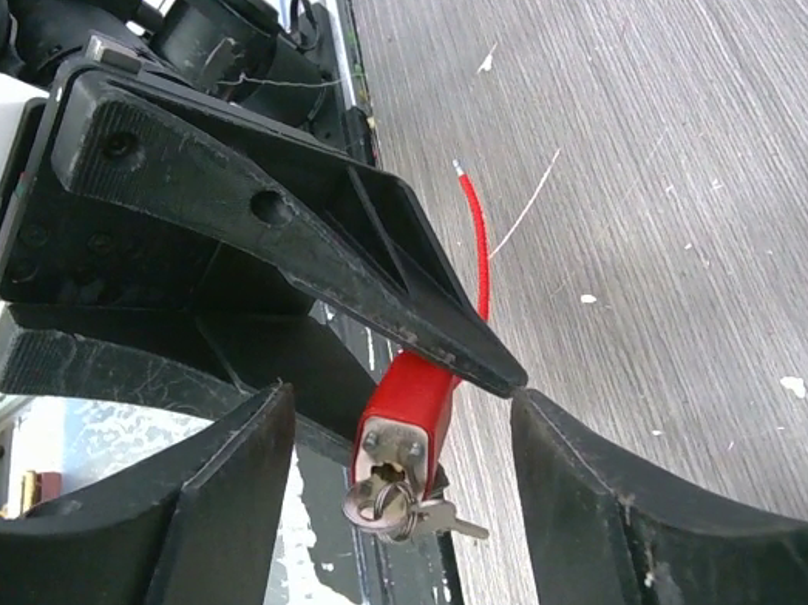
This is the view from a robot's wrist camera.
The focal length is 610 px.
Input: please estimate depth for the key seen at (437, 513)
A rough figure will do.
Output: 14 cm
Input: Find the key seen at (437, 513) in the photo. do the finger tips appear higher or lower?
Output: higher
